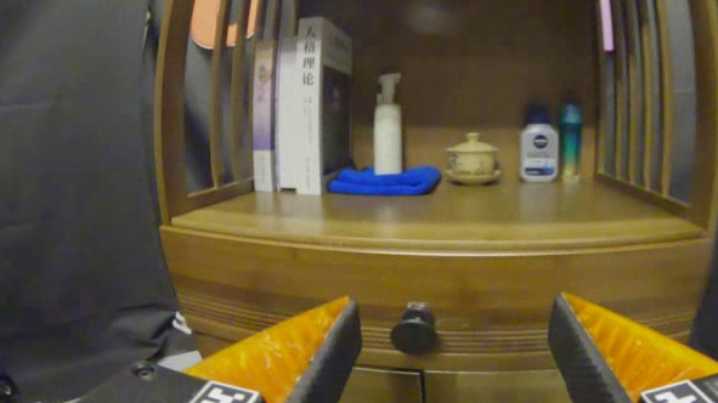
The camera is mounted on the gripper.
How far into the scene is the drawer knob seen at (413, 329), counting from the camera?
290 millimeters
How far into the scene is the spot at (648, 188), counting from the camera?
379 millimeters
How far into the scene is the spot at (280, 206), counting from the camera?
471 millimeters
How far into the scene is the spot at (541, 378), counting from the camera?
312 millimeters
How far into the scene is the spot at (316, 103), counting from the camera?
508 millimeters
